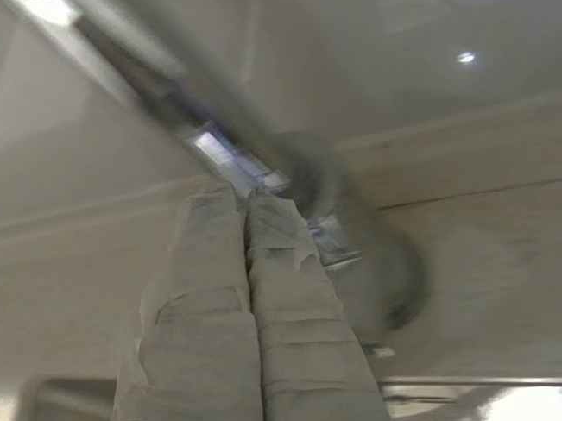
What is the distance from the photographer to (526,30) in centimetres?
21.3

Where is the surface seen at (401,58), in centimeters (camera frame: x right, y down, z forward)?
(4.4, -5.7, 22.3)

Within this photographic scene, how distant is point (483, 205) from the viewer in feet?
0.88

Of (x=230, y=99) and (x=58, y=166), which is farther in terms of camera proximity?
(x=58, y=166)

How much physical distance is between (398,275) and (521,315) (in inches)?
1.97

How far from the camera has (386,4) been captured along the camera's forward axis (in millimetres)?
203

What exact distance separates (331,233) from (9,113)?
166mm

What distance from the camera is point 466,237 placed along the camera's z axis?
26.4 cm

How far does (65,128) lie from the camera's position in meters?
0.27

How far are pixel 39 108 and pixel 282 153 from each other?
13.8 cm

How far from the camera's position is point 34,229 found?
13.82 inches

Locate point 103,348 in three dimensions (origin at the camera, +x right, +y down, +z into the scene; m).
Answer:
(-0.109, 0.085, 0.328)

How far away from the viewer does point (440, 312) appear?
254 mm

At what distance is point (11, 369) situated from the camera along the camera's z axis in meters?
0.35

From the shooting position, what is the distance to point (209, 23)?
21.0cm

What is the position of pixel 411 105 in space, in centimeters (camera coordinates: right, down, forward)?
(5.2, -4.3, 24.5)

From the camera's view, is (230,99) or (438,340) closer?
(230,99)

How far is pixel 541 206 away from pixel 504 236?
1.9 centimetres

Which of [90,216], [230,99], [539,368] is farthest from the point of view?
[90,216]

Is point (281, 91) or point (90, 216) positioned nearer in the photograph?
point (281, 91)

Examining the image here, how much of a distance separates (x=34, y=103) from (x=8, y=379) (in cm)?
20.9

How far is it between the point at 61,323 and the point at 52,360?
2.4 centimetres

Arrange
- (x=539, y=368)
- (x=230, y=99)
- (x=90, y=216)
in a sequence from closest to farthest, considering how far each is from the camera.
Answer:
1. (x=230, y=99)
2. (x=539, y=368)
3. (x=90, y=216)
